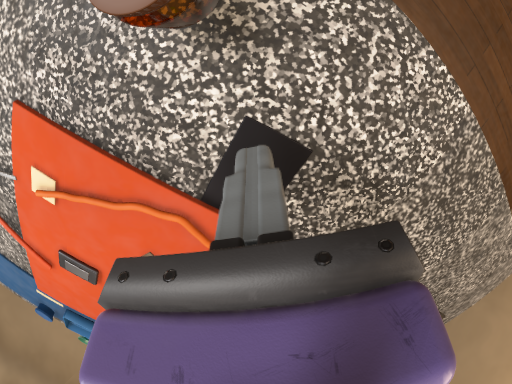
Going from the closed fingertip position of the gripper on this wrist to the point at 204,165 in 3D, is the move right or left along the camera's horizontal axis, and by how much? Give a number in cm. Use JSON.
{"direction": "left", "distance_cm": 5.7}

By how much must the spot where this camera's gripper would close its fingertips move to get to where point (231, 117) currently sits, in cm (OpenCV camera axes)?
(-2.5, -5.6, 7.7)

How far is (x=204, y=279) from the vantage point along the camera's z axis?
0.062 m

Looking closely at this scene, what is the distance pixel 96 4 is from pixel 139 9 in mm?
29

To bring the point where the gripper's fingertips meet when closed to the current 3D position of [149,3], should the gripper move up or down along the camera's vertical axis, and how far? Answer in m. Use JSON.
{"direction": "up", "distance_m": 0.079}

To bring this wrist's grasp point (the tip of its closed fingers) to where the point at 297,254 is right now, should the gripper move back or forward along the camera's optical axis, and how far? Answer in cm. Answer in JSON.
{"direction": "back", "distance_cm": 9.0}

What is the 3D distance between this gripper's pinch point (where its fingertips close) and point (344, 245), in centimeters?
9.9

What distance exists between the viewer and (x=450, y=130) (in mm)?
228

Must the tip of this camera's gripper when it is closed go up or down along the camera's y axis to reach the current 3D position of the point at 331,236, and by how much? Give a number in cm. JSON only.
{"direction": "down", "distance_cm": 2.9}

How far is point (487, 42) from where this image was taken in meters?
0.665

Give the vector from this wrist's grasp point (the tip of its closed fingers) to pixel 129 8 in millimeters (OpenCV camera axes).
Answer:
(-67, -79, -63)

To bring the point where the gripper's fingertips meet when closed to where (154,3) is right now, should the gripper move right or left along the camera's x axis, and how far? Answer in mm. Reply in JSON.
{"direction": "left", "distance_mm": 53}

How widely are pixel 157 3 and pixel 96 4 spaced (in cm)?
3.7

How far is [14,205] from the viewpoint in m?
0.298

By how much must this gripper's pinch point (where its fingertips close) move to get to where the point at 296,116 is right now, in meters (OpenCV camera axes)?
(0.039, -0.058, 0.076)

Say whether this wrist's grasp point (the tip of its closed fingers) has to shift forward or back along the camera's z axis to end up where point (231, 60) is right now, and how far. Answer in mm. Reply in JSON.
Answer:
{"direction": "forward", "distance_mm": 44}

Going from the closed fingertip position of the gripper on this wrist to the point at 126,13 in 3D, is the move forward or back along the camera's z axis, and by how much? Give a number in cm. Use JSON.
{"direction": "back", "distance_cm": 6.1}

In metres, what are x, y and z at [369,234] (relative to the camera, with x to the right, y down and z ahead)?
(0.032, 0.012, 0.062)

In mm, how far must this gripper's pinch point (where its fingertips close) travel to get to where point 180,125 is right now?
123
